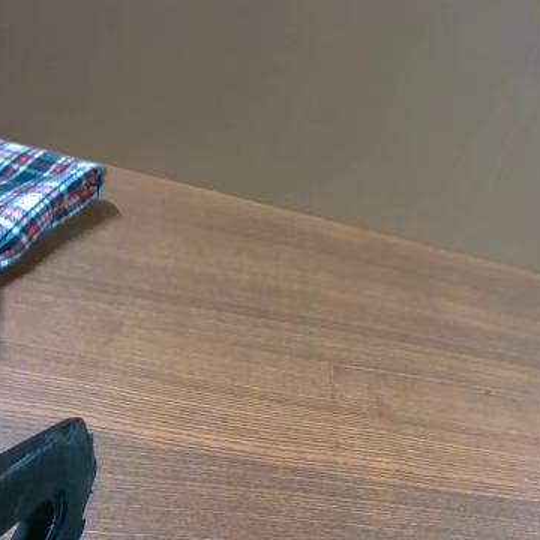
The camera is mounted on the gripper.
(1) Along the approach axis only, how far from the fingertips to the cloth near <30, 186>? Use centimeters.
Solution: ~33.0 cm
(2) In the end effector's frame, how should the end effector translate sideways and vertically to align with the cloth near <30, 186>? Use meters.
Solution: left 0.259 m, then down 0.044 m
